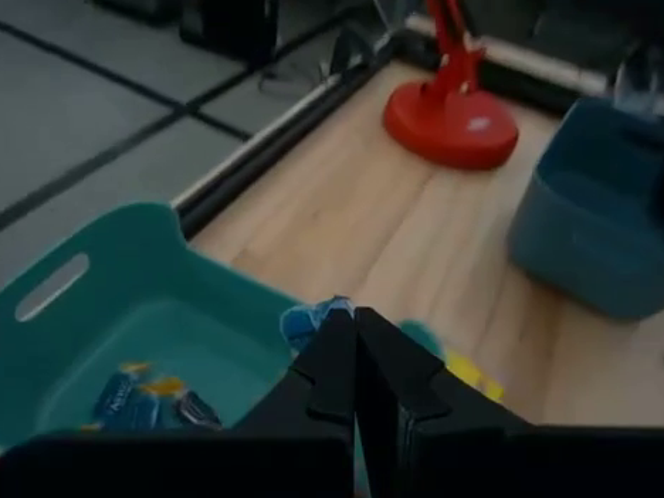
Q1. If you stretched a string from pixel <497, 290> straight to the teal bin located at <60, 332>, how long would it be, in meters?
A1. Around 0.309 m.

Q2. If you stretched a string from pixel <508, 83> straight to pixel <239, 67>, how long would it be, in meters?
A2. Around 1.927 m.

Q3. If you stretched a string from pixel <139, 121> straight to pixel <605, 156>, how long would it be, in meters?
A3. Around 1.765 m.

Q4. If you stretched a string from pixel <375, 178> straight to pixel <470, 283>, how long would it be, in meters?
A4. Around 0.139 m.

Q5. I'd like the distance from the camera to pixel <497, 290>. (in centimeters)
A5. I'd say 37.2 cm.

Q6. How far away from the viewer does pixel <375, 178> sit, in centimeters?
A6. It's about 44.8 cm away.

